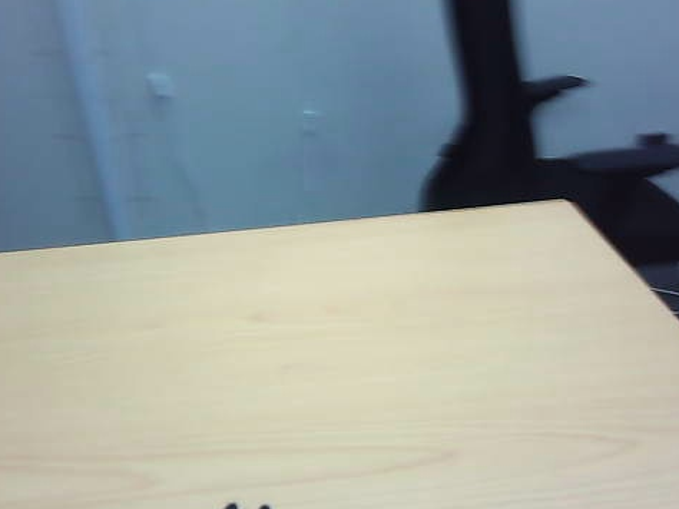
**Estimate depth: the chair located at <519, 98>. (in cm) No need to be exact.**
Roughly 138 cm.

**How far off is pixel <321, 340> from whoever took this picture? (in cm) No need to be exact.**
It's about 55 cm away.

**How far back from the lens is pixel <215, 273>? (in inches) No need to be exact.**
Looks like 26 in.

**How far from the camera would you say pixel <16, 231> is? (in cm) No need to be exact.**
202 cm, roughly.

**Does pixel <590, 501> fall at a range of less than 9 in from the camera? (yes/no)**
No

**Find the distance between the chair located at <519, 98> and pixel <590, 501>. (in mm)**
Just about 1121 mm.

